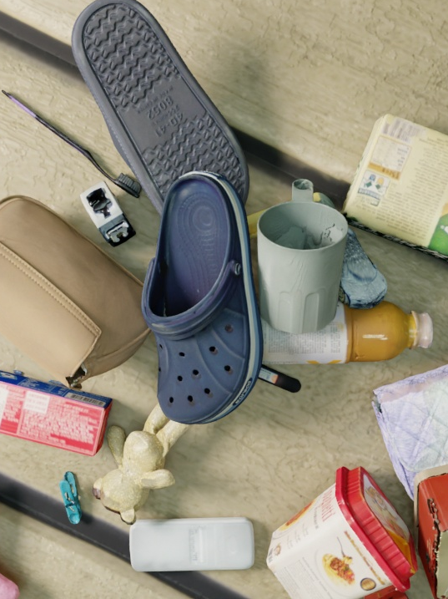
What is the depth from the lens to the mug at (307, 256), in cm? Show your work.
Edges: (301, 179), (301, 334)
Actual span across the line of sight ≈ 15.2 cm
Span in the image = 334 - 179 = 155 px
Focal length ≈ 770 px
Distance from the camera = focal length × actual span / span in the image = 770 × 15.2 / 155 = 75.5 cm
